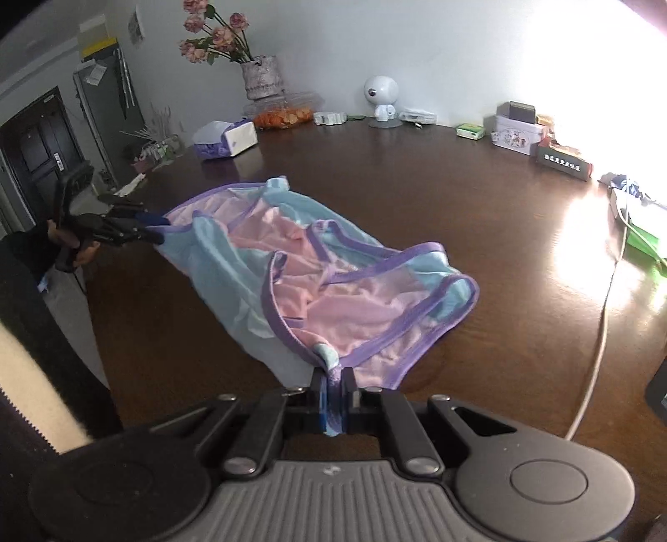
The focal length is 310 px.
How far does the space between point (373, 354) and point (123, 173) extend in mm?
3494

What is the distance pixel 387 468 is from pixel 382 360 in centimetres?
16.6

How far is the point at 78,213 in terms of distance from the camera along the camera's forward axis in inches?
12.86

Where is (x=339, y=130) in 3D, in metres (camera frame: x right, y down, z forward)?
(0.016, -0.425, 0.685)

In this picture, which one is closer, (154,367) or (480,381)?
(480,381)

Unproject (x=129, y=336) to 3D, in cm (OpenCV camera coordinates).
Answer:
(-22.6, 3.8, 29.0)

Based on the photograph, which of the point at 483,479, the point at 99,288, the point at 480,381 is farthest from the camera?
the point at 99,288

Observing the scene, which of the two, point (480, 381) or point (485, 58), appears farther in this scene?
point (485, 58)

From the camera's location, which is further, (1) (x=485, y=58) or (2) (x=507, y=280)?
(1) (x=485, y=58)

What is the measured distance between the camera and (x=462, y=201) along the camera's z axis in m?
0.363

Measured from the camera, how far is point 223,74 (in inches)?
45.13

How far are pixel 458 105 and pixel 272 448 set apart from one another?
774mm

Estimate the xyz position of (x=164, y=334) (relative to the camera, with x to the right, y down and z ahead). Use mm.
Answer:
(-172, 33, 283)

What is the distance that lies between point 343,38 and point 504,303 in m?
0.840

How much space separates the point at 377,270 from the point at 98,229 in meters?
0.379

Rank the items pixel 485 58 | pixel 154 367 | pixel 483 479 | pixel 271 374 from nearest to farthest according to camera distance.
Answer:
pixel 483 479 < pixel 271 374 < pixel 154 367 < pixel 485 58

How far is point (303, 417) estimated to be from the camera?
9.0 cm

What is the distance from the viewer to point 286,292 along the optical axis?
0.266m

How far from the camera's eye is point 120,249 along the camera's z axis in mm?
458

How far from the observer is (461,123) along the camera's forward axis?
602mm

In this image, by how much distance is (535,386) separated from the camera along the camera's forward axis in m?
0.182

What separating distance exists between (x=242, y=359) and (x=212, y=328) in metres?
0.054

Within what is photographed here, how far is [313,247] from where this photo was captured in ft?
1.038
